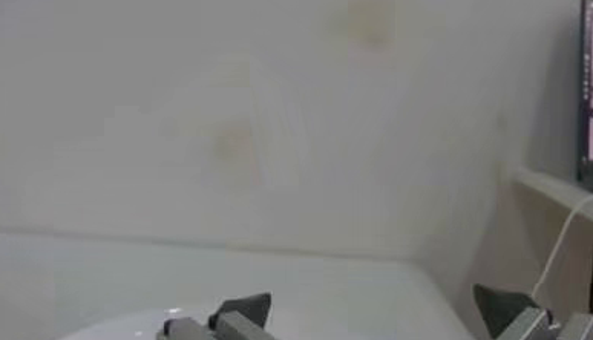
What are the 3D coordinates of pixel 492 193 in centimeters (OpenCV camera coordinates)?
(28.9, 3.5, 71.6)

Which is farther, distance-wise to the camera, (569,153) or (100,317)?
(569,153)

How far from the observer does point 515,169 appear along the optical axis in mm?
710

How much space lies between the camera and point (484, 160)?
70.4 centimetres

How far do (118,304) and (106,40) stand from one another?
0.310 metres

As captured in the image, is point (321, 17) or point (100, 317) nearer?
point (100, 317)

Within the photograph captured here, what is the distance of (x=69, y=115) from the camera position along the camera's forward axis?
0.641 metres

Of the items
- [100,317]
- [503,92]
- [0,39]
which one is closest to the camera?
[100,317]

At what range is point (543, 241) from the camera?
2.403 ft

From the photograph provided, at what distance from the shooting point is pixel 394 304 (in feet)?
1.907

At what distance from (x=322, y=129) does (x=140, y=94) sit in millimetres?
230

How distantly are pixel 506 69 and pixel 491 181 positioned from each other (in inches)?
6.32

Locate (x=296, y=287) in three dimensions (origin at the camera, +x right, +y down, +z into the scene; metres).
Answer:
(0.001, 0.139, 0.597)

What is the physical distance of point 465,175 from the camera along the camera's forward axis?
2.317 ft

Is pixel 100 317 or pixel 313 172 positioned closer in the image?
pixel 100 317

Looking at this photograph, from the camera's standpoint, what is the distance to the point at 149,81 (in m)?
0.641

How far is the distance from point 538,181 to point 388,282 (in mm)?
238

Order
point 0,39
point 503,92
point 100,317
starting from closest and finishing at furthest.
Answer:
point 100,317, point 0,39, point 503,92

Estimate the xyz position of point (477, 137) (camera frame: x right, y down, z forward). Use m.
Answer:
(0.257, -0.047, 0.696)

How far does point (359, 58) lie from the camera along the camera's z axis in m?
0.658

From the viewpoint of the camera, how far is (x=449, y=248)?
0.727 m

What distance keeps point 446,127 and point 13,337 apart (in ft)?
1.796

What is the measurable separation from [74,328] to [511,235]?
23.06 inches
